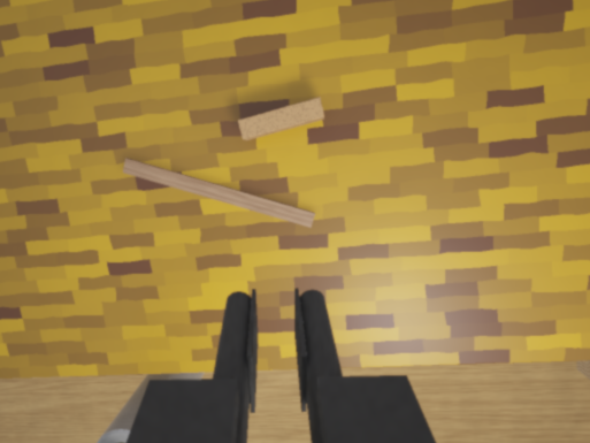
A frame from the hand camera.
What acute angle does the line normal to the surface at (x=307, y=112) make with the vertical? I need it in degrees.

0 degrees

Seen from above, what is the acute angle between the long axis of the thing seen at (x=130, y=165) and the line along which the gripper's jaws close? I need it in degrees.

17 degrees

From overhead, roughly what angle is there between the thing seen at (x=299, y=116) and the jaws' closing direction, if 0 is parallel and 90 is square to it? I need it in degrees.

13 degrees

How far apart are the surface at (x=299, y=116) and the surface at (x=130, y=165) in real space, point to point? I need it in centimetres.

20.9 cm

